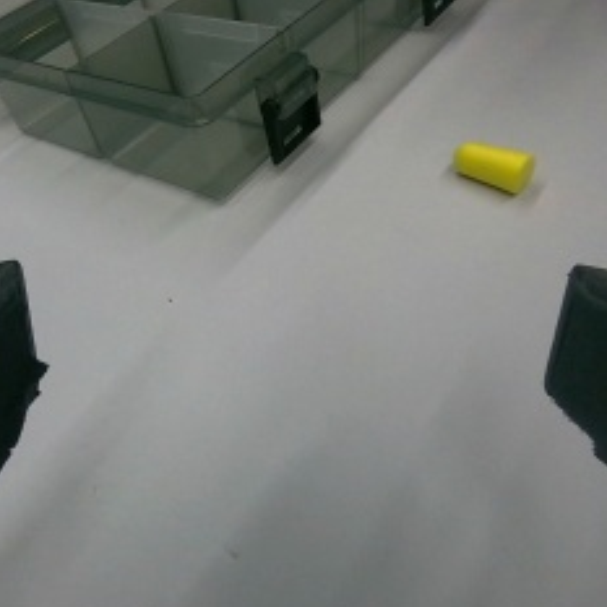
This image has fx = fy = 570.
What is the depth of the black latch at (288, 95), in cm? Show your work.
Physical size ≈ 3.0 cm
Edges: (285, 61), (293, 150)
Size in the image = √((293 − 285)² + (150 − 61)²) = 89 px
Distance from the camera = focal length × physical size ÷ size in the image = 570 × 3.0 ÷ 89 = 19.2 cm
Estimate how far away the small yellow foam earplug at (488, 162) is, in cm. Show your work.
Physical size ≈ 2.4 cm
Edges: (456, 152), (530, 176)
Size in the image = √((530 − 456)² + (176 − 152)²) = 78 px
Distance from the camera = focal length × physical size ÷ size in the image = 570 × 2.4 ÷ 78 = 17.5 cm
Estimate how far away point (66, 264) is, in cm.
19.7
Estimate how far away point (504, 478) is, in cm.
12.4
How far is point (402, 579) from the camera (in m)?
0.113
